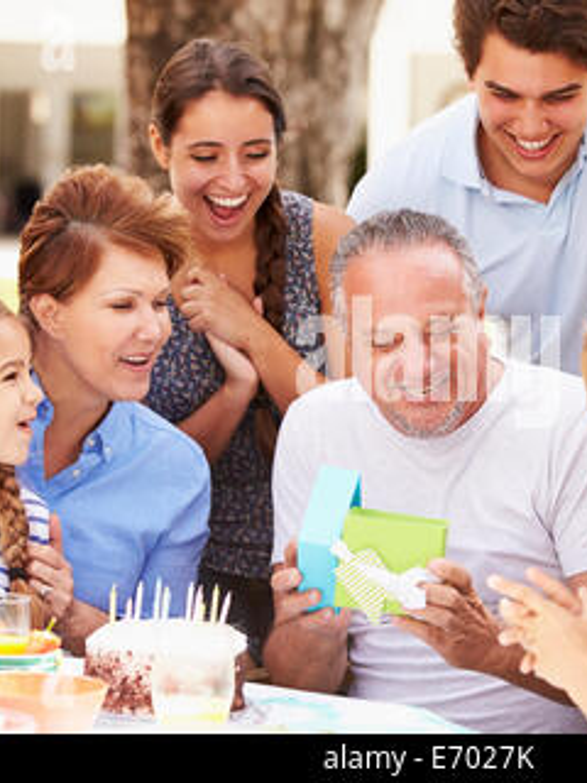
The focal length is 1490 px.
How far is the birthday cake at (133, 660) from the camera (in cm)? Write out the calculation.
Edges: (83, 665), (241, 662)
Physical span ≈ 24.8 cm
Apparent span = √((241 − 83)² + (665 − 662)²) = 158 px
Depth = focal length × physical span / apparent span = 1490 × 24.8 / 158 = 233.9 cm
